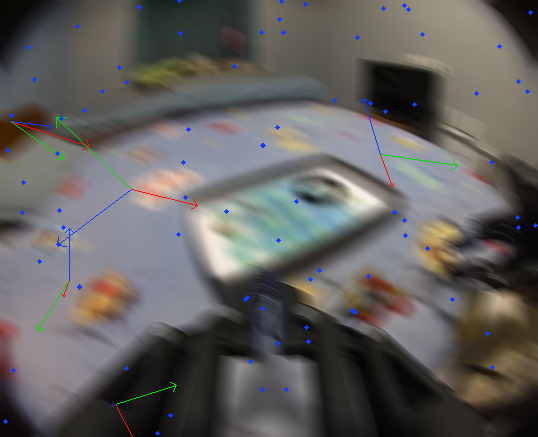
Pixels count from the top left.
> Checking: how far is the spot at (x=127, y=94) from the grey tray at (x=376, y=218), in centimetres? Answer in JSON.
{"result_cm": 244.3}
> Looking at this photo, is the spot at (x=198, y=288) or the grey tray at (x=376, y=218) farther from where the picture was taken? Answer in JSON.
{"result": "grey tray at (x=376, y=218)"}
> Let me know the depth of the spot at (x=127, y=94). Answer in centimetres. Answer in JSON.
{"result_cm": 148.2}
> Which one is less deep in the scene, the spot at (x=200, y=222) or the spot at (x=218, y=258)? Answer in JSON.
{"result": "spot at (x=218, y=258)"}
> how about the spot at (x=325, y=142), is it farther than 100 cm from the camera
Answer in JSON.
{"result": false}
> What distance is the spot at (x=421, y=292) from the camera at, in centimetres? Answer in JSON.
{"result_cm": 19.9}
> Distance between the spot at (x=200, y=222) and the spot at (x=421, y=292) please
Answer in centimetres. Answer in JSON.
{"result_cm": 33.4}
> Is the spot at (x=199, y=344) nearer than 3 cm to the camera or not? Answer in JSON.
{"result": false}
